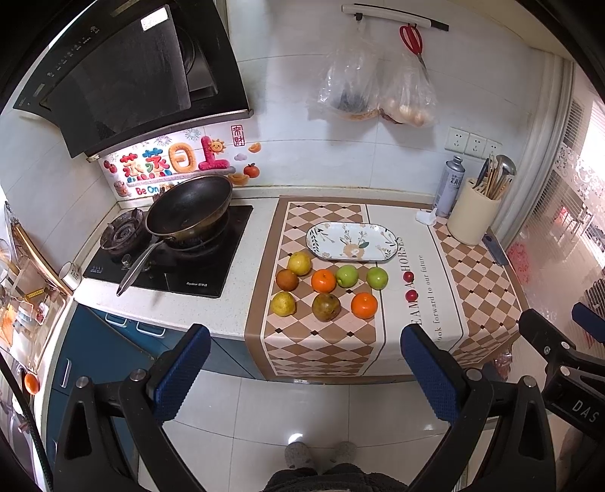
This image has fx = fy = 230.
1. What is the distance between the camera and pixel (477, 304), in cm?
~53.0cm
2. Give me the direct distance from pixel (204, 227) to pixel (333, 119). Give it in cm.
~52.0cm
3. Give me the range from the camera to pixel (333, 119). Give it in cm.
~64.7cm
